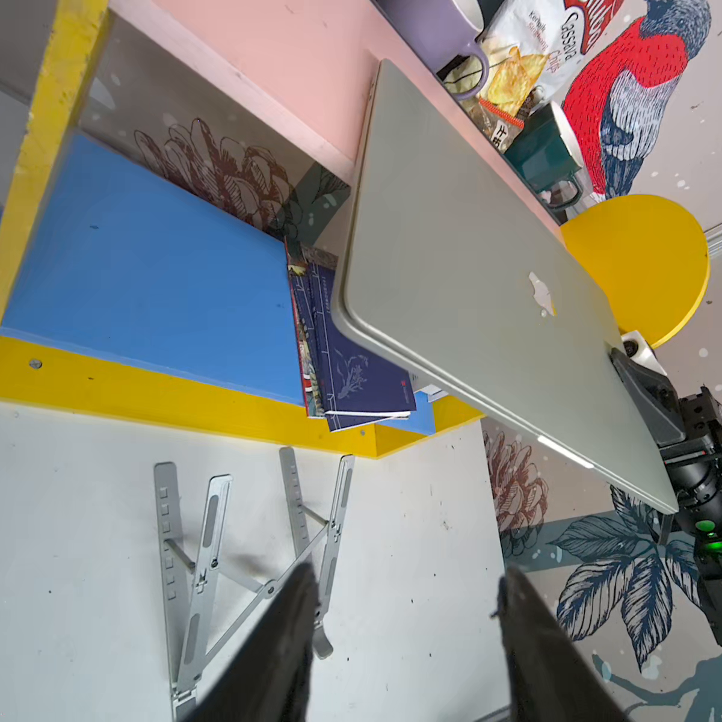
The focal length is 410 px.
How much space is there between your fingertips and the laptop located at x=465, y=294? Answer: The straight-line distance between the gripper tips and the laptop located at x=465, y=294 is 0.123 metres.
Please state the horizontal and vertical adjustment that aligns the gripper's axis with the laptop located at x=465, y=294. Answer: The alignment correction needed for the laptop located at x=465, y=294 in the end effector's frame is 0.025 metres right and 0.025 metres up.
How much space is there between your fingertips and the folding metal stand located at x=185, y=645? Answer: The straight-line distance between the gripper tips and the folding metal stand located at x=185, y=645 is 0.414 metres.
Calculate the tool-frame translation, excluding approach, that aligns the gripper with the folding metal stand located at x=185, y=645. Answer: Aligning the claw with the folding metal stand located at x=185, y=645 in the gripper frame takes 0.214 metres left and 0.315 metres down.
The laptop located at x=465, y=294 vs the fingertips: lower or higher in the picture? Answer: The laptop located at x=465, y=294 is higher in the picture.
